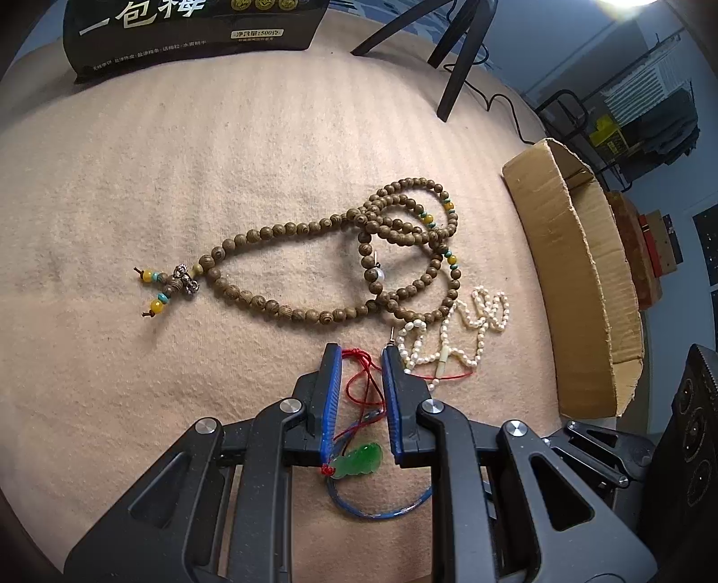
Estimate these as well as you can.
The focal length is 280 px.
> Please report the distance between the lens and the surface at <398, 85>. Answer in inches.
8.9
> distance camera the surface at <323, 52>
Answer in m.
0.200
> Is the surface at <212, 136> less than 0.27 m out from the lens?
yes
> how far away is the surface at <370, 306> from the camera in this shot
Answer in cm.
13.8
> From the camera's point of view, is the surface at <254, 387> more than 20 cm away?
no
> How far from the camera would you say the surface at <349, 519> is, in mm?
105
